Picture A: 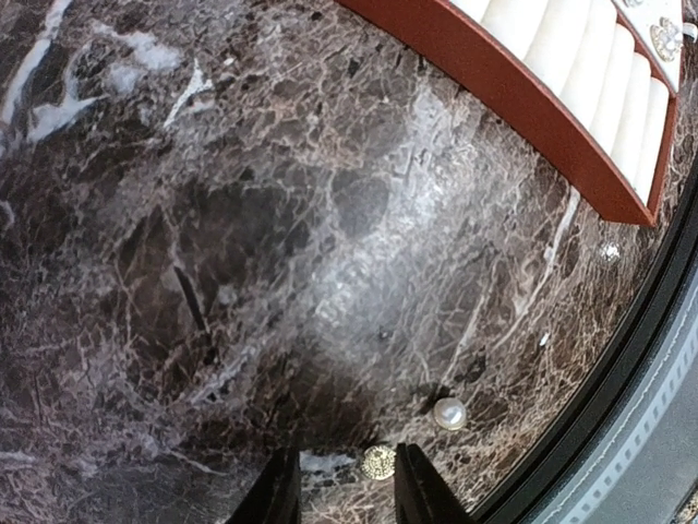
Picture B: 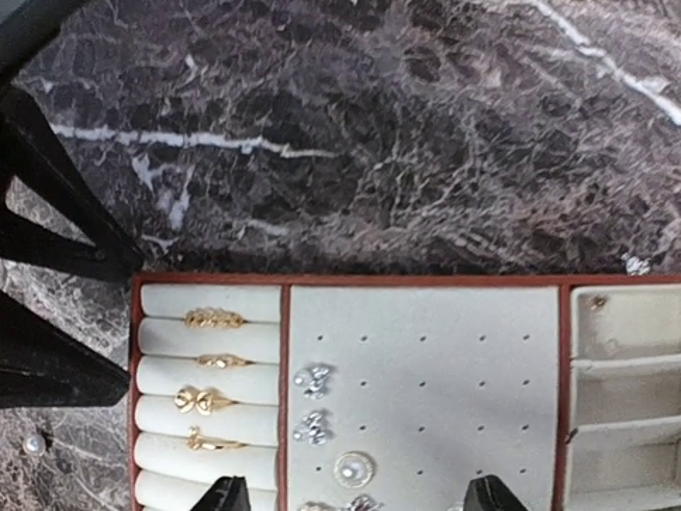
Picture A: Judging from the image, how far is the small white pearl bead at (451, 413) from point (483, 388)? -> 1.9 cm
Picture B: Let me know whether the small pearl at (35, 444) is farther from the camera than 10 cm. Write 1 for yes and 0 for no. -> 1
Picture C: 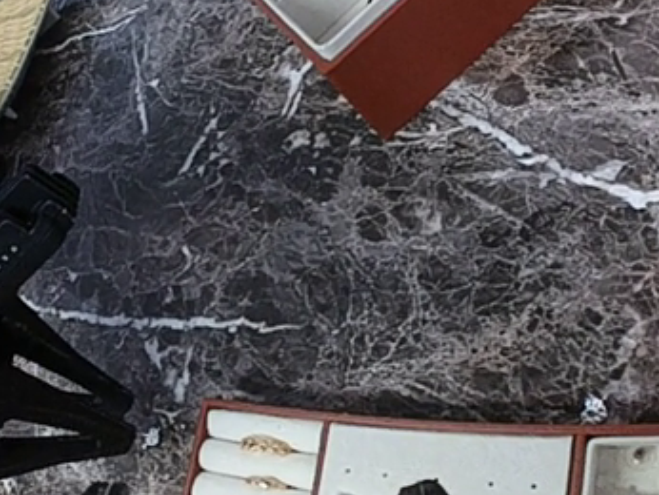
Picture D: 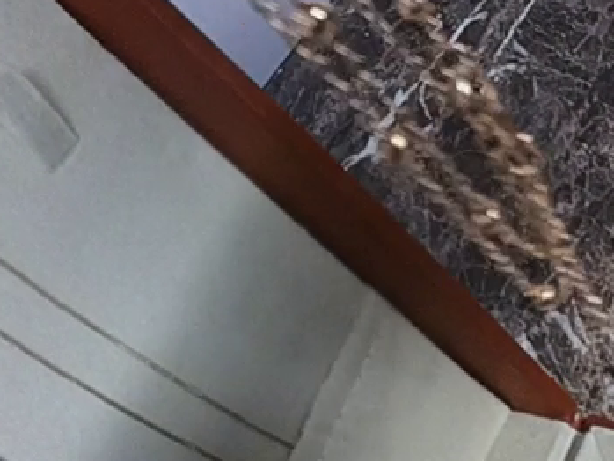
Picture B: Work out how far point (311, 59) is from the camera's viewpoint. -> 19.7 cm
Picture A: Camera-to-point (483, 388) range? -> 11.8 cm
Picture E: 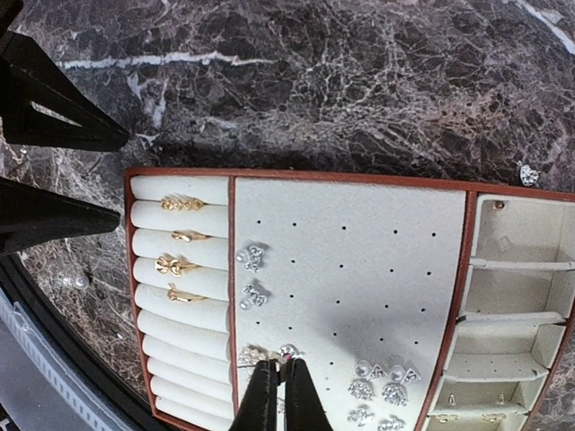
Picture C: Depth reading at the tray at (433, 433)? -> 21.4 cm
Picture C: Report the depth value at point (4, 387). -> 22.7 cm
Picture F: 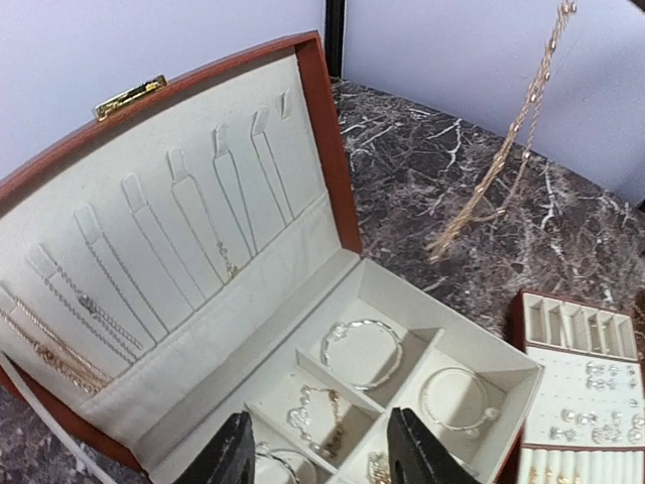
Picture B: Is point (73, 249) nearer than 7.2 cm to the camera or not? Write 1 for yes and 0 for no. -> 0
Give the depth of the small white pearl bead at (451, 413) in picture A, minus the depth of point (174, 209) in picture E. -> -2.5 cm
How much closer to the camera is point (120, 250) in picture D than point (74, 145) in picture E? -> 4.1 cm
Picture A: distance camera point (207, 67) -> 7.8 cm
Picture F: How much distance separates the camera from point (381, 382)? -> 26.2 cm
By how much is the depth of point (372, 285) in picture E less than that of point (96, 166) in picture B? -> 9.9 cm
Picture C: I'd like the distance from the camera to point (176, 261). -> 34.0 cm
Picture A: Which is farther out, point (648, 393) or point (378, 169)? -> Point (648, 393)
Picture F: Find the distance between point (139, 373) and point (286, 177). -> 14.7 cm
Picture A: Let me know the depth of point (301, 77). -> 8.5 cm
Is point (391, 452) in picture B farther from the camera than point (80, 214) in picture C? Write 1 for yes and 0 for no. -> 0
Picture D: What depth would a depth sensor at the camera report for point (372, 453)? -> 12.3 cm
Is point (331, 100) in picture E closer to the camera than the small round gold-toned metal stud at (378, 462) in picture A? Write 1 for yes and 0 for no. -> 0
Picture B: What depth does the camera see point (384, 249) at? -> 17.8 cm
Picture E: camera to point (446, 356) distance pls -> 10.2 cm
